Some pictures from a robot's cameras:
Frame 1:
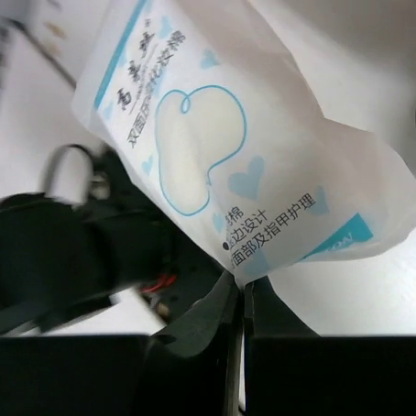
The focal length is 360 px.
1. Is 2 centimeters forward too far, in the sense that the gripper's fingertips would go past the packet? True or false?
True
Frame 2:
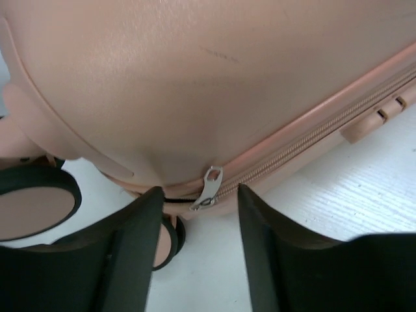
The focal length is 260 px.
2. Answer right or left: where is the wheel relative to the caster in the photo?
Left
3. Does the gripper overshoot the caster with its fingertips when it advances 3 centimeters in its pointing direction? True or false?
True
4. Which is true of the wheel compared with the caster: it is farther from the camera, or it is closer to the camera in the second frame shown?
Closer
